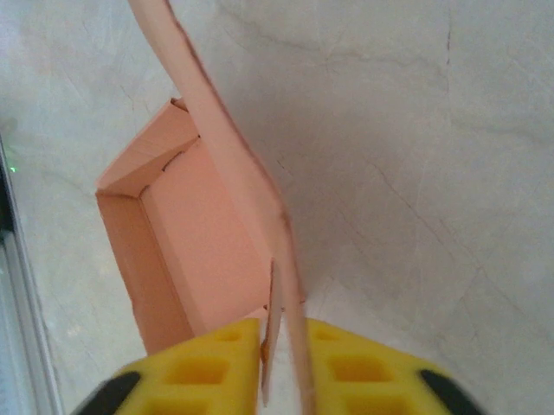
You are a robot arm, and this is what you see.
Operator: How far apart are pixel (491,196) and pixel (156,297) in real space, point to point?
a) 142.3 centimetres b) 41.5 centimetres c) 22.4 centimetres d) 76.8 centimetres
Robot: c
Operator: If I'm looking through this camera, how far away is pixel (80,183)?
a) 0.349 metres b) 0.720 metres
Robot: a
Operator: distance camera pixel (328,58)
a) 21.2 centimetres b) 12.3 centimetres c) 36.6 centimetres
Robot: a
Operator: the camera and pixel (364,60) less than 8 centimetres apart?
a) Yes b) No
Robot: b
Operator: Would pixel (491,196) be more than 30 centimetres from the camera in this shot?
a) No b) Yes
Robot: a
